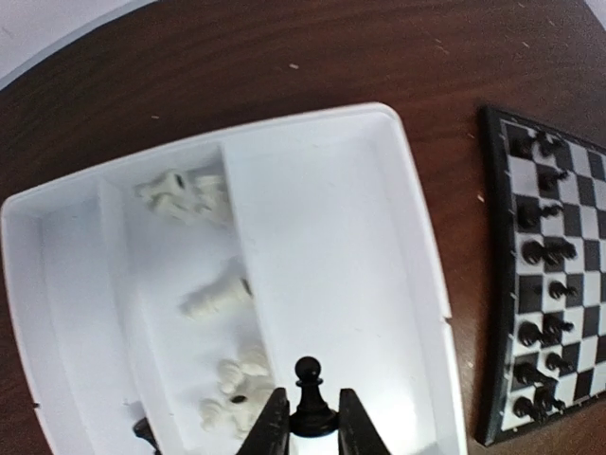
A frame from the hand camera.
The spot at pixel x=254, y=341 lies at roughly 0.19 m from the camera.
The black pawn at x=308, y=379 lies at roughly 0.09 m from the camera.
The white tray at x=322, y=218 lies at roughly 0.21 m from the camera.
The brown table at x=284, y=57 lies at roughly 0.22 m from the camera.
